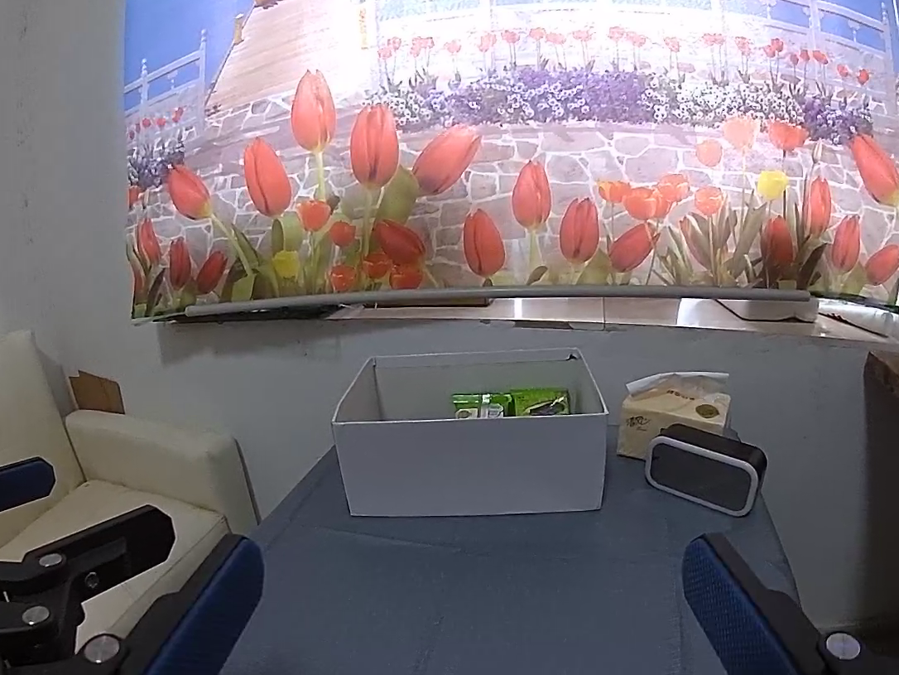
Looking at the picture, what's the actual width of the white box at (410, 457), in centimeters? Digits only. 27.9
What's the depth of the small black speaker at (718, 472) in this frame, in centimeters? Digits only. 50.0
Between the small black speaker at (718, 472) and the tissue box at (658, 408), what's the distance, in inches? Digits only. 4.6
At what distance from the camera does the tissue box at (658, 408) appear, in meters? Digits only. 0.589
